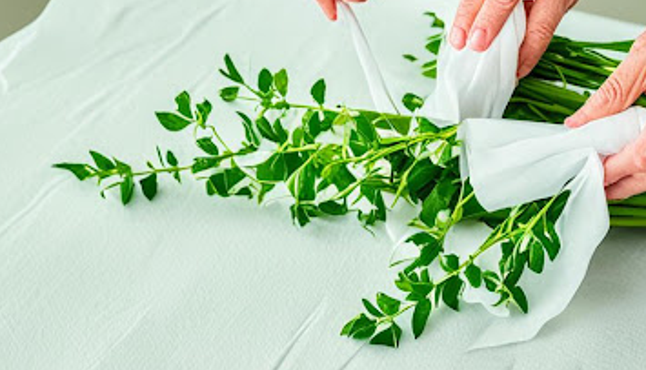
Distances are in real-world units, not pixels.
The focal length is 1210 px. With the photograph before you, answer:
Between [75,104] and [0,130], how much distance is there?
0.08m

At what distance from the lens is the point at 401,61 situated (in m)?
1.39

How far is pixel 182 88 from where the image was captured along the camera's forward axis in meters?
1.37

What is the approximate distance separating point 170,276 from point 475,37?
352 mm

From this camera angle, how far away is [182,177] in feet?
4.02

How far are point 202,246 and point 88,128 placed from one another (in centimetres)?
25

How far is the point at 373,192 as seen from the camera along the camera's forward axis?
3.60ft

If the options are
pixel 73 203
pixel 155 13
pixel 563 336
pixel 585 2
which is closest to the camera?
pixel 563 336

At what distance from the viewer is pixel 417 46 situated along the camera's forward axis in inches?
55.9

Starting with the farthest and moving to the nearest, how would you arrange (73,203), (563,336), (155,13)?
(155,13) > (73,203) > (563,336)

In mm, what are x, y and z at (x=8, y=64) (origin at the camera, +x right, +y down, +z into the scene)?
(-358, -137, 1411)

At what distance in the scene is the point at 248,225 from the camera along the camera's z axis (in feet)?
3.80

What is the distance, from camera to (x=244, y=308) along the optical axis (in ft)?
3.49

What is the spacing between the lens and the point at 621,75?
1.03 metres

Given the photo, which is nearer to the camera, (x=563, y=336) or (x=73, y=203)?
(x=563, y=336)

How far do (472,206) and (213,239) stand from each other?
244 mm

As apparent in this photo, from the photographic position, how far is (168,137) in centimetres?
129

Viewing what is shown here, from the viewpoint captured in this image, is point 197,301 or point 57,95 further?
point 57,95

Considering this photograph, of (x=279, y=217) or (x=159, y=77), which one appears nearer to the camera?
(x=279, y=217)

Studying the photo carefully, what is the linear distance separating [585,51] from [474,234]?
0.25 metres

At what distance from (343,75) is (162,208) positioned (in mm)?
294

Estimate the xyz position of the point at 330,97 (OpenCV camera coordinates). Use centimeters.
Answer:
(1, -10, 134)

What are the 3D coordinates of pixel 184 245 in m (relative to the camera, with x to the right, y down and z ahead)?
(-0.13, 0.06, 1.14)
